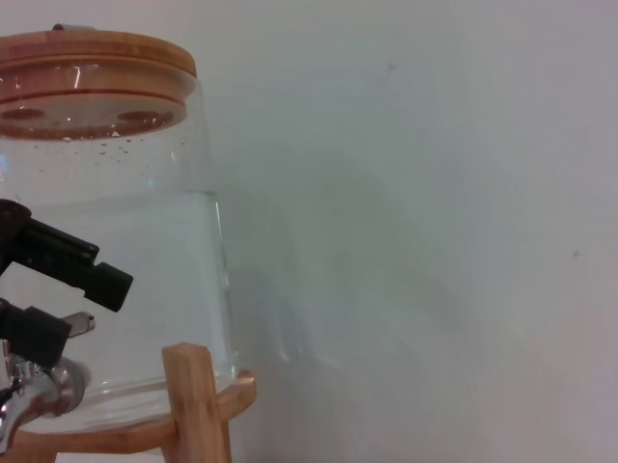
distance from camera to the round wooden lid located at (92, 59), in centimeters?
32.1
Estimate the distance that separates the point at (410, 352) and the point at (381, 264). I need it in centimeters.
7.0
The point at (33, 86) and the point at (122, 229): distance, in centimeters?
9.0
